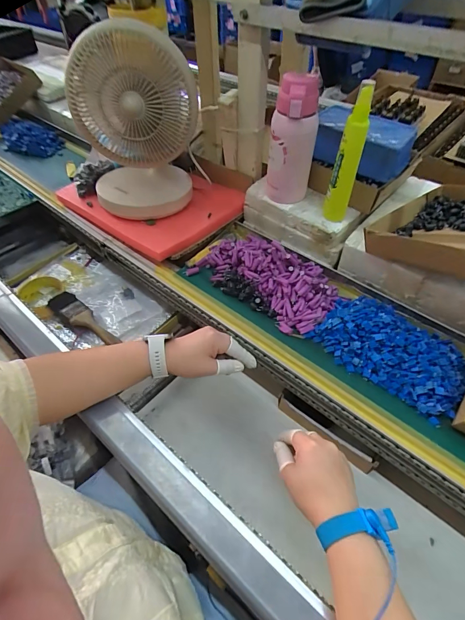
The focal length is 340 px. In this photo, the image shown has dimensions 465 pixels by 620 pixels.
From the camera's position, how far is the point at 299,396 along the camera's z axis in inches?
20.32

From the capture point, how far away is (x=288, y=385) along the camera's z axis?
520mm

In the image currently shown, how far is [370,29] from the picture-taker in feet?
1.39

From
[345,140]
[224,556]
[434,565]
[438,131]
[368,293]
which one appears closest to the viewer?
[224,556]

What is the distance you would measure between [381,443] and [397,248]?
29.0cm

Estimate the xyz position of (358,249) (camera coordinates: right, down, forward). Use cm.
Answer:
(22.0, -10.5, 59.7)

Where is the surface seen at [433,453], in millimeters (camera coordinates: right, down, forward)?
(244, 174, 416)

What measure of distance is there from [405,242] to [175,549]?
22.01 inches

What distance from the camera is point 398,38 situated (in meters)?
0.42

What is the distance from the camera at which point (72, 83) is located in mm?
546

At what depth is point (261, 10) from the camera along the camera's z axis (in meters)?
0.48

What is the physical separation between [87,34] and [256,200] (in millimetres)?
362

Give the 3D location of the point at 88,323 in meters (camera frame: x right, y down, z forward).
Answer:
(-0.266, 0.026, 0.632)

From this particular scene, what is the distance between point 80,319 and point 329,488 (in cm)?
50.4

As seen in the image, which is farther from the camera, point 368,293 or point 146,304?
point 146,304

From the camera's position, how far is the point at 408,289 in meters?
0.57

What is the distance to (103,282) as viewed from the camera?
2.396 feet

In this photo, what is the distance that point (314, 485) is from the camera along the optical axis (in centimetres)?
35.7

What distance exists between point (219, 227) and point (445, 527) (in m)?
0.60

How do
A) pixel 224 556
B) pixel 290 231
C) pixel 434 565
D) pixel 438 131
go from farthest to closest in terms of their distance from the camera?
pixel 438 131
pixel 290 231
pixel 434 565
pixel 224 556

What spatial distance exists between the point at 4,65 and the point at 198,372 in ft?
3.87

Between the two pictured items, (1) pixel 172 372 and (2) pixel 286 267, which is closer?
(1) pixel 172 372

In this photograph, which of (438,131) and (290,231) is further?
(438,131)
